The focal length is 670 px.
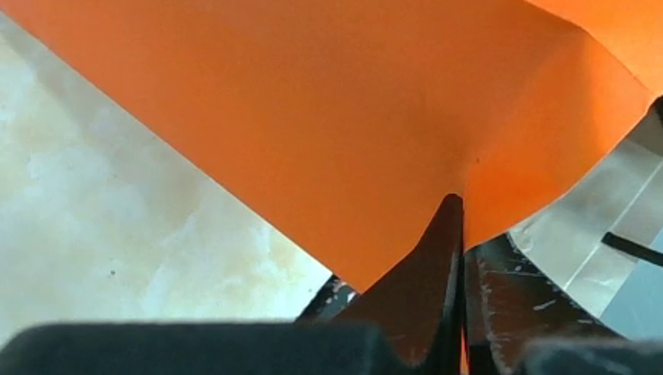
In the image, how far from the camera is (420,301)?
0.09 m

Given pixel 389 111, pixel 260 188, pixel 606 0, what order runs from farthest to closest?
pixel 260 188 > pixel 389 111 > pixel 606 0

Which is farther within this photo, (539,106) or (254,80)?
(254,80)

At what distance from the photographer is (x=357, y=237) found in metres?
0.17

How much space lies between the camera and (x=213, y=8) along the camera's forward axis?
0.16 metres

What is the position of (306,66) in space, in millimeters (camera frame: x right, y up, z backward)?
(-5, 26, -144)

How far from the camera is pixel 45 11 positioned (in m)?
0.24

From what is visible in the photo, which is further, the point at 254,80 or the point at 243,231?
the point at 243,231

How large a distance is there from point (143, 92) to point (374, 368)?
0.19 meters

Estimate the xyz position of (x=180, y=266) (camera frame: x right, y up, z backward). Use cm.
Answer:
(-6.4, -3.4, -31.6)

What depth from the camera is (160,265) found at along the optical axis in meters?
0.31

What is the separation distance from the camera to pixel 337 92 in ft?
0.46

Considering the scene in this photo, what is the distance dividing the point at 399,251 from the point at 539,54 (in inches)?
2.84

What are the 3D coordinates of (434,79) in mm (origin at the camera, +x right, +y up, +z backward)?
(18, 19, -118)

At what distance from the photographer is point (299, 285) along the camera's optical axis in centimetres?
34.2

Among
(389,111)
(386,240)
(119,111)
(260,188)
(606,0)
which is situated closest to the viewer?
(606,0)

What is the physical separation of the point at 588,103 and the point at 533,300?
0.03 metres

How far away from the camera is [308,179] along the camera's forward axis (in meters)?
0.17

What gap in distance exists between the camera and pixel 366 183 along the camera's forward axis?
0.15m

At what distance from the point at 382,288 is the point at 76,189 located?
0.23 m

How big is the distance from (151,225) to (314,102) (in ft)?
0.59

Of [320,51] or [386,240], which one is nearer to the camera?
[320,51]
